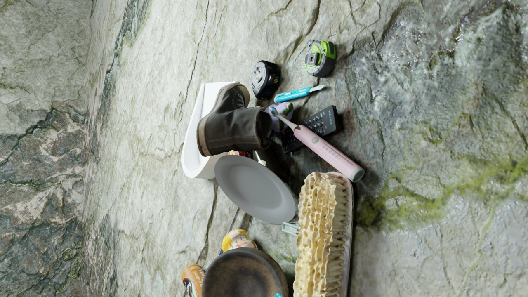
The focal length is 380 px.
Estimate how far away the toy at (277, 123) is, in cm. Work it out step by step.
Opposite edges: (279, 103), (279, 132)
True size: about 5.9 cm
Apparent size = 132 - 103 = 29 px
Distance from the camera = focal length * true size / apparent size = 380 * 5.9 / 29 = 77.3 cm
